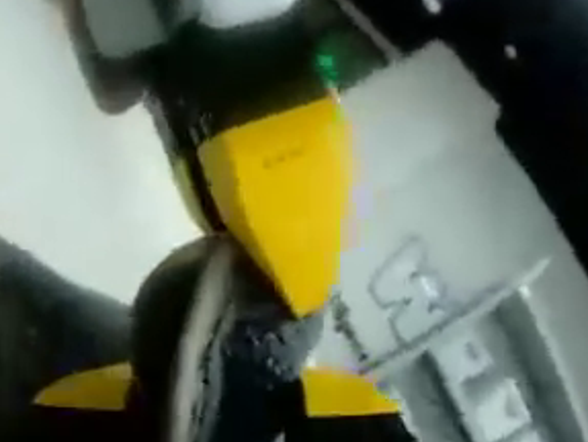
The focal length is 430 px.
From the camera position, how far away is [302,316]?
0.095 m

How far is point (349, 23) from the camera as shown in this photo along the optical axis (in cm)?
369.3

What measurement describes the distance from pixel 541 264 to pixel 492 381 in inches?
25.51

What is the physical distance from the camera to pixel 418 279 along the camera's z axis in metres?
2.721

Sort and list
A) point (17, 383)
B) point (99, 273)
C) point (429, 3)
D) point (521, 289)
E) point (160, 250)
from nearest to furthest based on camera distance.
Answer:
1. point (17, 383)
2. point (99, 273)
3. point (160, 250)
4. point (429, 3)
5. point (521, 289)

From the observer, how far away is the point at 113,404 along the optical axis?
8.1 centimetres

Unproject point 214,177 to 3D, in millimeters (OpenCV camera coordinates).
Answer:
(-16, -9, 84)

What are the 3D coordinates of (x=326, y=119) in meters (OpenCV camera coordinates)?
(0.007, -0.019, 0.083)

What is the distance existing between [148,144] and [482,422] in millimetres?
2116

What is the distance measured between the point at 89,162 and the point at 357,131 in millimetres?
2627

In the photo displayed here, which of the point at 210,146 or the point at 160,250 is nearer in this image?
the point at 210,146

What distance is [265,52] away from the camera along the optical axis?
0.243 ft

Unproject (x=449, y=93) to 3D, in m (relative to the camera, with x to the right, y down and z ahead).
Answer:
(1.113, -0.843, 2.812)

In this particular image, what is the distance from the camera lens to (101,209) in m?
0.273

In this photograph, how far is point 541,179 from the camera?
108.36 inches

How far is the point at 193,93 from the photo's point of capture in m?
0.076

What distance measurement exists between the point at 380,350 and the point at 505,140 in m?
1.694

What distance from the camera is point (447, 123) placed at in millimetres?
2764

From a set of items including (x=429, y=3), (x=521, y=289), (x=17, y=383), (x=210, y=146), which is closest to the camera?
(x=210, y=146)

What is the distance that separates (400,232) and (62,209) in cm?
272.0

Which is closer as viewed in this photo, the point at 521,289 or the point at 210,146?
the point at 210,146

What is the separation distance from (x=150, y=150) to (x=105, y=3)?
488 millimetres

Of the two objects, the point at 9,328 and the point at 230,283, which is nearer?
the point at 230,283
